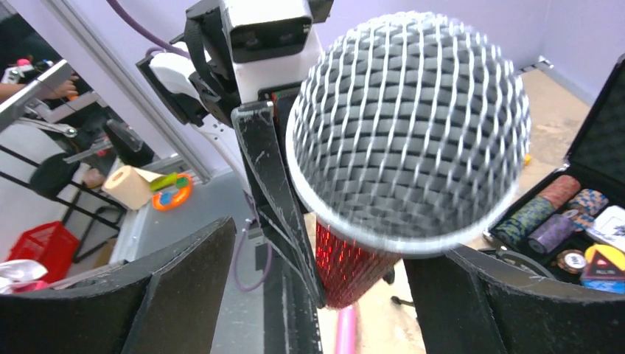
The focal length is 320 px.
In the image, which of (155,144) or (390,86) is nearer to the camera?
(390,86)

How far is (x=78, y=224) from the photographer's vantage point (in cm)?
251.3

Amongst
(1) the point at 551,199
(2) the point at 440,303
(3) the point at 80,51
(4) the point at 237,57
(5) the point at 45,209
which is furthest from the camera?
(5) the point at 45,209

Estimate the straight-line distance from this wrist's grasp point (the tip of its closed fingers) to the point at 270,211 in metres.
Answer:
0.072

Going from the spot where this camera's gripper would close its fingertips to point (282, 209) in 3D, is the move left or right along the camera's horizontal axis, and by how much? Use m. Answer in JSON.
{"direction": "left", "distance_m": 0.019}

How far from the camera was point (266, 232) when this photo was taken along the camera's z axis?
0.230 m

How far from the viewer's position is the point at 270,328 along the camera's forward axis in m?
0.624

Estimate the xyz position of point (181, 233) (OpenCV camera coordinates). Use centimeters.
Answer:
(-38.0, 14.4, 88.6)

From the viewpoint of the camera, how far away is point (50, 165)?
5.978ft

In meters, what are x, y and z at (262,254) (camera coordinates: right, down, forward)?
(-0.130, 0.171, 0.747)

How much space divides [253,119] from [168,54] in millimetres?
350

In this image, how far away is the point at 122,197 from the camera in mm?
977

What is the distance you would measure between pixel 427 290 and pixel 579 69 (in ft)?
3.029

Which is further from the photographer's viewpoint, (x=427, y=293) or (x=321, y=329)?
(x=321, y=329)

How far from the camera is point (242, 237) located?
2.629ft

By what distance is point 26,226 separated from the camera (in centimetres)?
229.0

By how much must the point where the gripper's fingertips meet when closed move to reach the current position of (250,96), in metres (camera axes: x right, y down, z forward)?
(-0.039, -0.078, 0.047)

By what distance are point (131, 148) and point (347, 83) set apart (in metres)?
1.391

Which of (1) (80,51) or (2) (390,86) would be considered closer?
(2) (390,86)

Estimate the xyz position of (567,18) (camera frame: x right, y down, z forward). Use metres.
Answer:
(0.590, -0.386, 0.748)

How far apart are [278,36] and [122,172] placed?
101.7cm

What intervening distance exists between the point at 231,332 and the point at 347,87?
27.21 inches

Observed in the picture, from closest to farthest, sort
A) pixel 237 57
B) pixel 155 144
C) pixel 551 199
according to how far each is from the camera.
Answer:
pixel 237 57 < pixel 551 199 < pixel 155 144

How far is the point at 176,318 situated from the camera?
0.087 meters

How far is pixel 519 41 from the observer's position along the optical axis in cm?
85.3

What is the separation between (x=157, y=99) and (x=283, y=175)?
77.5 cm

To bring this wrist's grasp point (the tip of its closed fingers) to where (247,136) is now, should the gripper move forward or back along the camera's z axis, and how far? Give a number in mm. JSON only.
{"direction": "forward", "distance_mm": 30}
